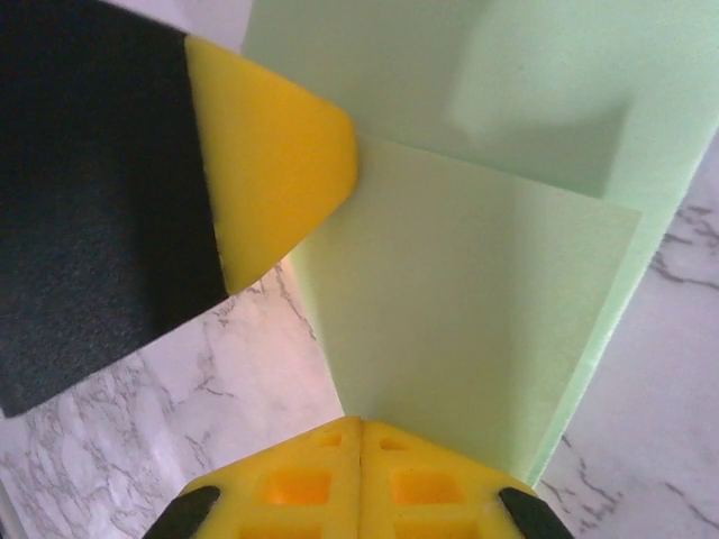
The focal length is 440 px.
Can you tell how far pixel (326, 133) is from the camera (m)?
~0.078 meters

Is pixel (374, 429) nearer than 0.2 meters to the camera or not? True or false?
true

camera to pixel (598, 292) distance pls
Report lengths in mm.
~67 millimeters

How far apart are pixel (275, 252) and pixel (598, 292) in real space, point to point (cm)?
~5.0 centimeters

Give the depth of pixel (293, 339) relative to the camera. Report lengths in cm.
~10.7 centimeters

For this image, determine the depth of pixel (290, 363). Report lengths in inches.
~4.2 inches

